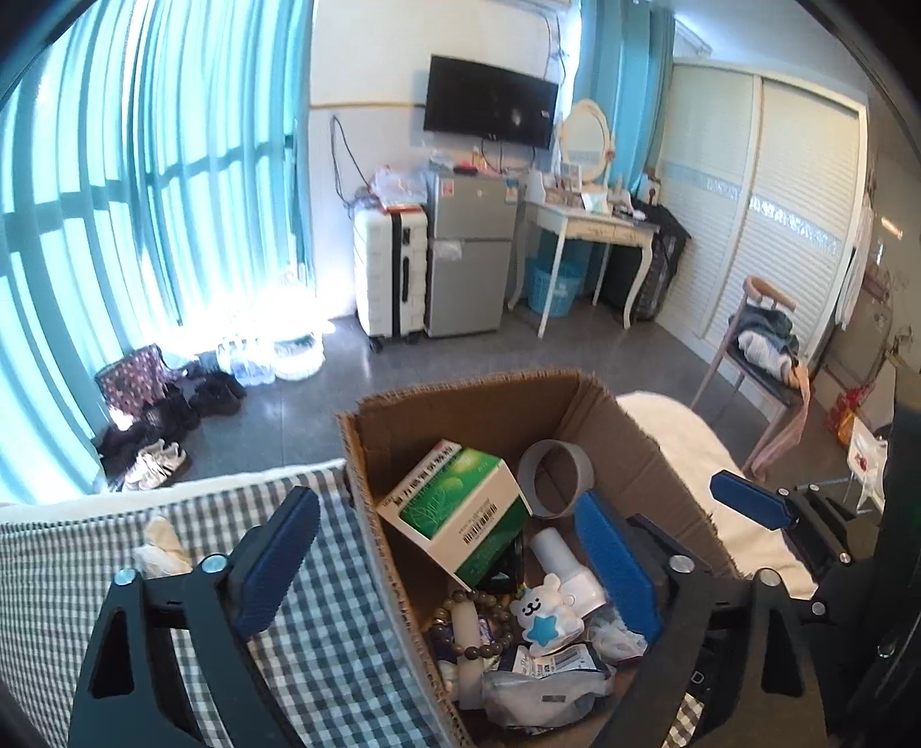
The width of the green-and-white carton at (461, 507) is 103 millimeters.
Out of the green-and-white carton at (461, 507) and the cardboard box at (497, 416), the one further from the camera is the cardboard box.
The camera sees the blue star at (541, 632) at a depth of 231 millimeters.
